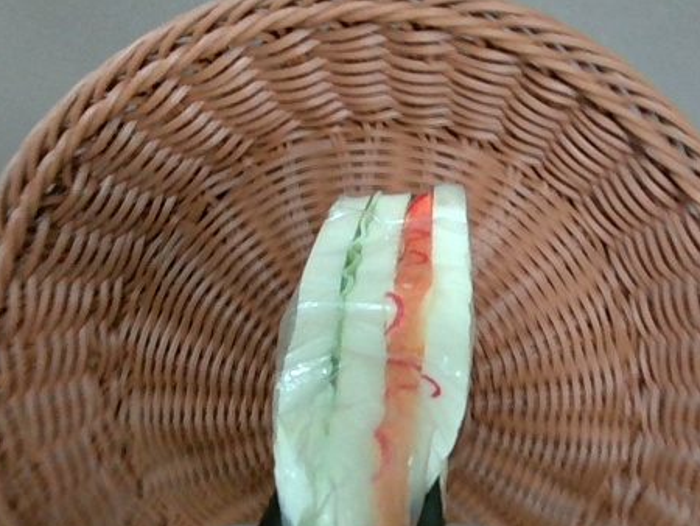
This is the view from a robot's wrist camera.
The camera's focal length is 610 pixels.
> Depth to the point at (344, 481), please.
I'd estimate 13 centimeters.
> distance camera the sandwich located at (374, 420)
I'd estimate 14 centimeters.
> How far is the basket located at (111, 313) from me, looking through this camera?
The basket located at (111, 313) sits about 25 centimeters away.
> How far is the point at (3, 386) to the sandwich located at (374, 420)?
Looks like 16 centimeters.
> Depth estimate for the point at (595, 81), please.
Depth: 19 centimeters.
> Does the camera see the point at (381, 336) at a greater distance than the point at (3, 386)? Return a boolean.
False
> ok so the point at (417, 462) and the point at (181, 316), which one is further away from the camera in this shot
It's the point at (181, 316).
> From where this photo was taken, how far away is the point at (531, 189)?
The point at (531, 189) sits about 24 centimeters away.
